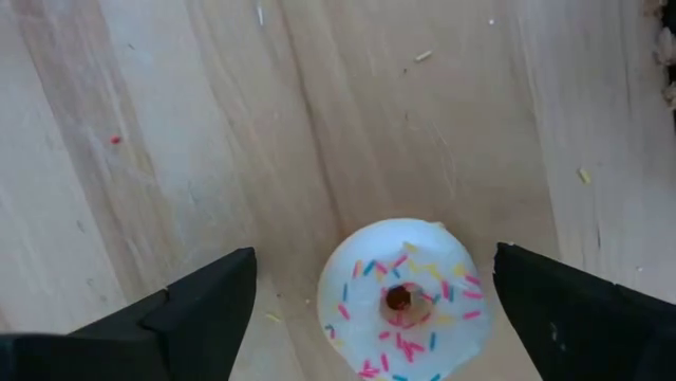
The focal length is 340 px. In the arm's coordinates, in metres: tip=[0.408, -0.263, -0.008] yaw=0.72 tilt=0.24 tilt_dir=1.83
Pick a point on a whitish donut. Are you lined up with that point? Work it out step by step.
Whitish donut: pixel (405, 300)
Going straight down, the gripper lands at: (372, 253)
Offset right in the image: about 0.006 m
Offset up in the image: about -0.010 m
Image right, in the arm's axes = (cos(yaw), sin(yaw)) = (cos(0.72), sin(0.72)) = (0.752, 0.659)
Image up, in the arm's axes = (-sin(yaw), cos(yaw)) = (-0.659, 0.752)
Move = offset right * image right + offset up * image up = 0.006 * (0.752, 0.659) + (-0.010) * (-0.659, 0.752) = (0.011, -0.004) m
New position = tip + move = (0.408, -0.263) + (0.011, -0.004) = (0.419, -0.267) m
Distance to move = sqrt(0.011^2 + (-0.004)^2) = 0.012 m
Lined up (within 0.02 m)? 0.012 < 0.02, so yes
